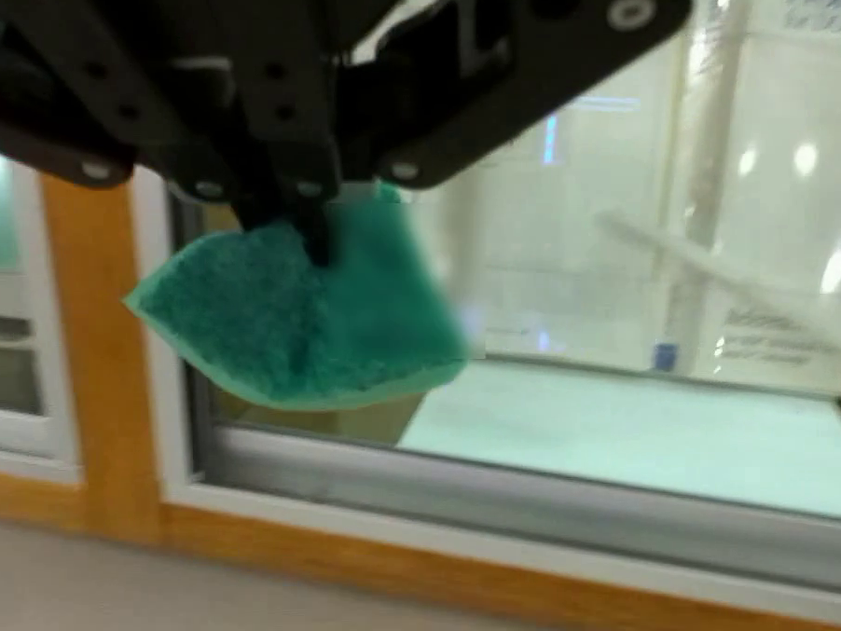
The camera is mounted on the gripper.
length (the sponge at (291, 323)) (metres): 0.060
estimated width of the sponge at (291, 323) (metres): 0.043
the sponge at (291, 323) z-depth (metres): 0.153
